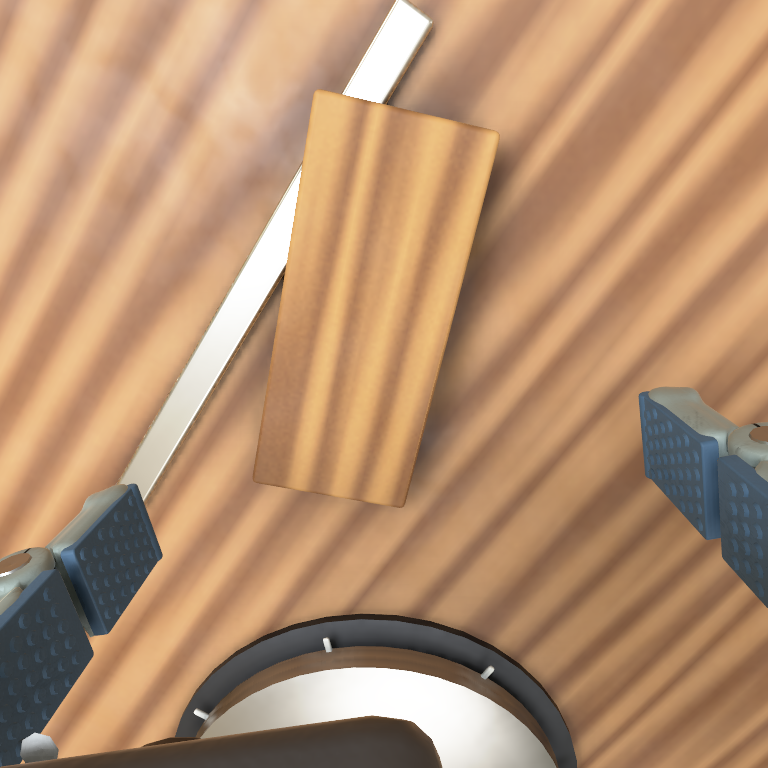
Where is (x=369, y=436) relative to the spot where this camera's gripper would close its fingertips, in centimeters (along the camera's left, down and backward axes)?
(0.6, -0.7, -5.9)

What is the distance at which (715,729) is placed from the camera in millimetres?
307

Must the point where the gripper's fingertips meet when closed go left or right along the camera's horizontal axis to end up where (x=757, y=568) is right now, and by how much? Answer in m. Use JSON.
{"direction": "right", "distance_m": 0.068}

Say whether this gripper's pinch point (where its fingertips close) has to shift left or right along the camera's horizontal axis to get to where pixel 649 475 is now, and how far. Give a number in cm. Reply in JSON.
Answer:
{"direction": "right", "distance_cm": 6.9}

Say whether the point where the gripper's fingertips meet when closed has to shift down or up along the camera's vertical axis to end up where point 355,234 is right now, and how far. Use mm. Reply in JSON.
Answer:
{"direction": "up", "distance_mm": 75}

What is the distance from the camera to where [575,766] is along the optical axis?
311 mm

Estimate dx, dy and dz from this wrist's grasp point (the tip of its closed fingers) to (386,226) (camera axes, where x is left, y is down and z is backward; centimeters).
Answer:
(0.0, -7.8, -3.2)

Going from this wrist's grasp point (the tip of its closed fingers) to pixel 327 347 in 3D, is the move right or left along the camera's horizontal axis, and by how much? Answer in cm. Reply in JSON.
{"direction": "left", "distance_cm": 2.1}

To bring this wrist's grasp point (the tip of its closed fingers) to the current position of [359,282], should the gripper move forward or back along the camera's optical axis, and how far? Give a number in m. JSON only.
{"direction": "forward", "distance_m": 0.039}

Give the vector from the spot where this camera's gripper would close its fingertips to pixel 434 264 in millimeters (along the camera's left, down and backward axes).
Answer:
(-16, -66, -37)

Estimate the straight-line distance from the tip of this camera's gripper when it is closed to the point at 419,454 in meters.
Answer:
0.09

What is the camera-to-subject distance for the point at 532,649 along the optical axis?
29.4 cm

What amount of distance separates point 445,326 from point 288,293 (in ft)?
0.18

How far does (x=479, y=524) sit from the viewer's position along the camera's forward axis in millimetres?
273

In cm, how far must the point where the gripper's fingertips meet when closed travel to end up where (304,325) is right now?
7.0

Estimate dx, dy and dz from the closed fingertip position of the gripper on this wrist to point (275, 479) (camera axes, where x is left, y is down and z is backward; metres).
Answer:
(0.042, 0.010, -0.064)

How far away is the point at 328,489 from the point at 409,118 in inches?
5.28

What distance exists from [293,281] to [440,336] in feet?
0.18

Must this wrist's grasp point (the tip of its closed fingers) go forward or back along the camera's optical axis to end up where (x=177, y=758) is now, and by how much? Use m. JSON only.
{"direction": "back", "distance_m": 0.140}

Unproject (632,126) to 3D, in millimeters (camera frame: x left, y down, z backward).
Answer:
(-89, -92, -220)
